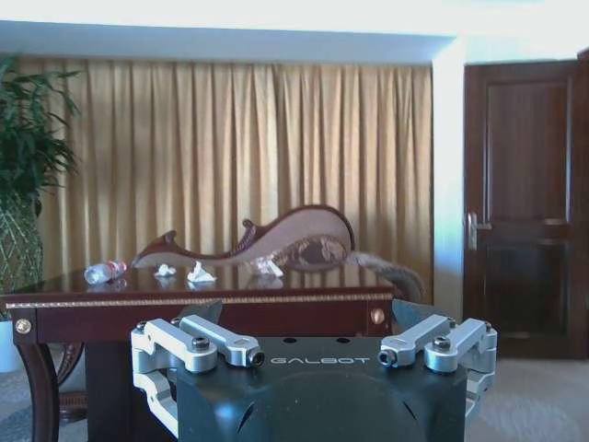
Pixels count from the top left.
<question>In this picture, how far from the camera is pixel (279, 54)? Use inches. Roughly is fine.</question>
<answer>116 inches.</answer>
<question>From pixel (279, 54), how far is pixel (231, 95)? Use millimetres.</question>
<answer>558 millimetres.</answer>
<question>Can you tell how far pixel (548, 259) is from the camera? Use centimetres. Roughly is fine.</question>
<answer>238 centimetres.</answer>
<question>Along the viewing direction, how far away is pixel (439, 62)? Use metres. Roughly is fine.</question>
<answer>2.85 metres.</answer>
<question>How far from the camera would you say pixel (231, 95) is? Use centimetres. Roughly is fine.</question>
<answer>320 centimetres.</answer>
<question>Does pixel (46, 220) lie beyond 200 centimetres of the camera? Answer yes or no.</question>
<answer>Yes.</answer>
